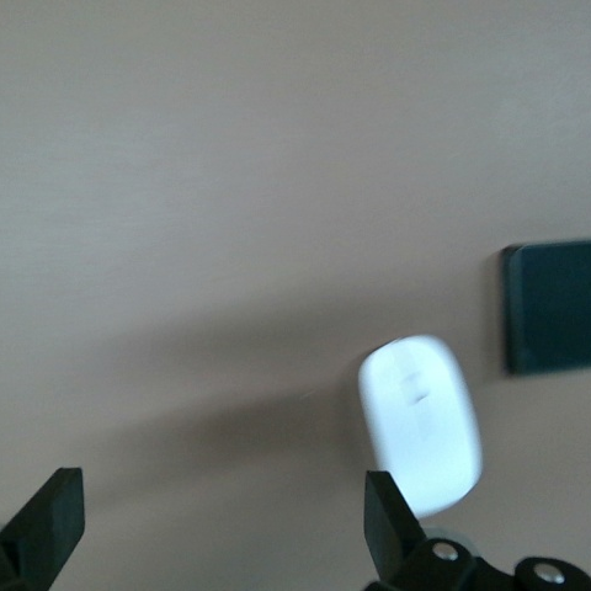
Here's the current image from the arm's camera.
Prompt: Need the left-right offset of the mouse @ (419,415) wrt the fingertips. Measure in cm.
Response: It comes to 9.5 cm to the right.

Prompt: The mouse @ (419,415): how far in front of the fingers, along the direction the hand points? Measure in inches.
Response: Estimated 3.3 in.

